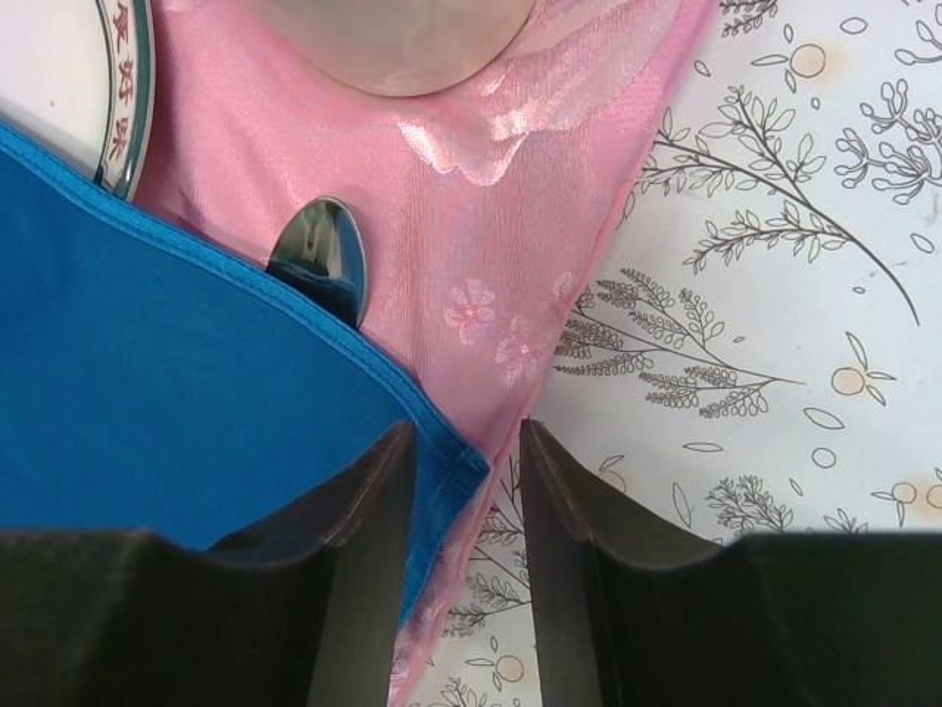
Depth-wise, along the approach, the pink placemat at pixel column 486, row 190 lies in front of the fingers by 6.2cm.
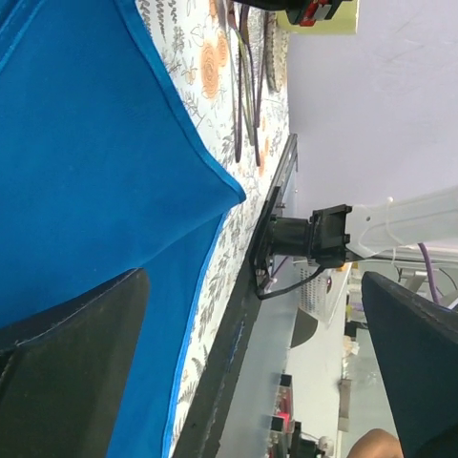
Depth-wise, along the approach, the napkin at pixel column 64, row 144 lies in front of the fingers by 4.9cm.
